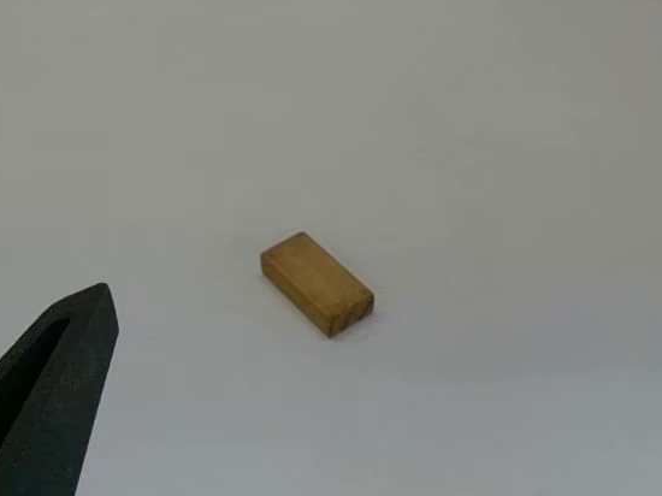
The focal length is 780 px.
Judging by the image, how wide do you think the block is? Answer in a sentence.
My estimate is 1.2 inches.
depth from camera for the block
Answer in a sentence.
The camera is 15.4 inches from the block.
